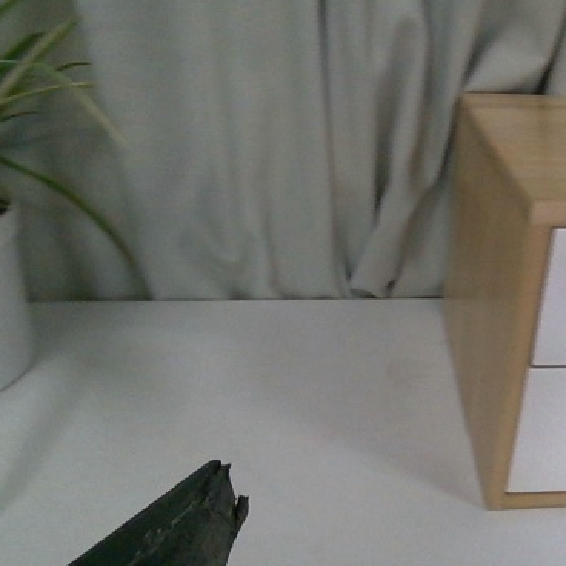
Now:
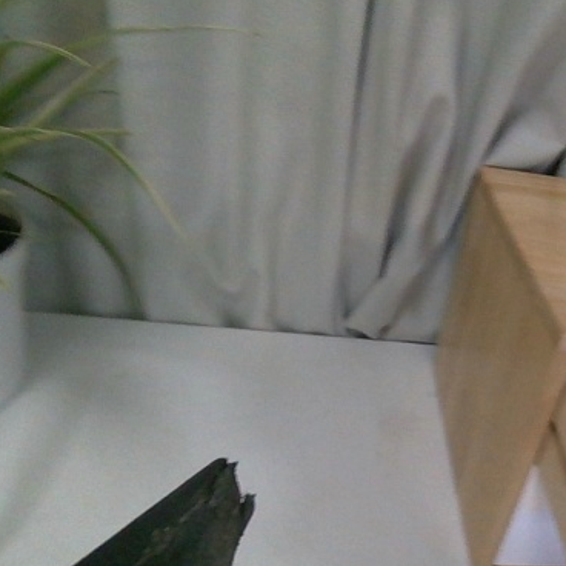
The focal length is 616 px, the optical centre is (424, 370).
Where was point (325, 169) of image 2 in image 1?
[303, 116]
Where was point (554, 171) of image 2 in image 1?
[540, 90]
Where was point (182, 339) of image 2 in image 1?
[187, 314]
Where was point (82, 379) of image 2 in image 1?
[88, 356]
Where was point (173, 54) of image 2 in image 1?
[137, 14]
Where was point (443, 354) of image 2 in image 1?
[448, 300]
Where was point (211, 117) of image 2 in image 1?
[185, 78]
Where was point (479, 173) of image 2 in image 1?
[459, 99]
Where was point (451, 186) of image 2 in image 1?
[434, 119]
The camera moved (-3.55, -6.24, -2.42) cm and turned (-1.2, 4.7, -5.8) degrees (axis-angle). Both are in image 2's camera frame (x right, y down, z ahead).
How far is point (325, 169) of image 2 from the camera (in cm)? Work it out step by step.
Match in image 1: (303, 116)
Lens distortion: small
With the camera's turn undone = (303, 116) rotated by (1.2, -4.7, 5.8) degrees = (276, 82)
Parallax in y = 82 - 169 = -87 px
Pixels from centre = 82 - 370 = -288 px
Depth = (focal length * move down - pixels from centre * move ahead) / parallax = (616 * (-6.24) - (-288) * (-2.42)) / (-87) = (-3843.84 - 696.96) / (-87) = -4540.8 / (-87) = 52.2 cm
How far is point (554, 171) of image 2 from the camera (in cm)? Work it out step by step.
Match in image 1: (540, 90)
Lens distortion: small
With the camera's turn undone = (540, 90) rotated by (1.2, -4.7, 5.8) degrees = (517, 89)
Parallax in y = 89 - 171 = -82 px
Pixels from centre = 89 - 370 = -281 px
Depth = (focal length * move down - pixels from centre * move ahead) / parallax = (616 * (-6.24) - (-281) * (-2.42)) / (-82) = (-3843.84 - 680.02) / (-82) = -4523.86 / (-82) = 55.2 cm
